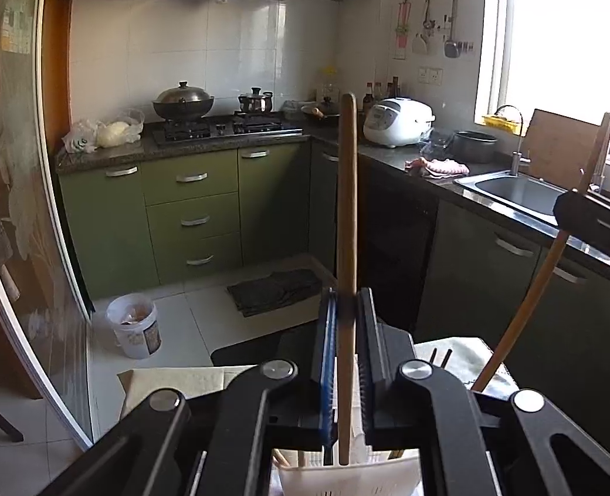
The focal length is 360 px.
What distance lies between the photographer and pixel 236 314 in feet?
5.847

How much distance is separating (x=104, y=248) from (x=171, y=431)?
177.5 centimetres

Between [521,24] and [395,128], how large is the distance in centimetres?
83.1

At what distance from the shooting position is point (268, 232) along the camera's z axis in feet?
6.446

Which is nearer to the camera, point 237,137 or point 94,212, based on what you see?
point 94,212

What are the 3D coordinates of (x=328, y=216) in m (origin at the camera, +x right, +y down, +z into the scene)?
(0.118, -0.162, 1.845)

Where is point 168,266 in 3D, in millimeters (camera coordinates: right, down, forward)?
(-705, 107, 1776)

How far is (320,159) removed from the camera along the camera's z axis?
1766 millimetres

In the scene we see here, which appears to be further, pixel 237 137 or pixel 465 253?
pixel 237 137

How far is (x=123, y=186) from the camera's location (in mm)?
1476

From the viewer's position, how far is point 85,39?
148.5 centimetres

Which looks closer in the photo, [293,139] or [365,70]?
[293,139]

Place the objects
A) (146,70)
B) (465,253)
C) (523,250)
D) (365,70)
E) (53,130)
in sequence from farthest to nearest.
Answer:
(365,70) → (146,70) → (53,130) → (465,253) → (523,250)

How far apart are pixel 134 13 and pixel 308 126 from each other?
123.6cm

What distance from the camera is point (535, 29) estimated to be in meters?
1.167

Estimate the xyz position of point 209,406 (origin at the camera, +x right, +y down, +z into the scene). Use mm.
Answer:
(-23, 37, 77)

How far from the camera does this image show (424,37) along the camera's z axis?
1.613 meters

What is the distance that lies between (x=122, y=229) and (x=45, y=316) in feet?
2.274

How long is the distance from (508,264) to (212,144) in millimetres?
1328

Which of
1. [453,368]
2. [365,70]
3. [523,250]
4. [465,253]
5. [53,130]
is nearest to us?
[453,368]

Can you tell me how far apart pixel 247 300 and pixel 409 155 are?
1072 millimetres

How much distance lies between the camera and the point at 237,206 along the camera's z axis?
5.909 feet

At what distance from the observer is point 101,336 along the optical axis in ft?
5.045
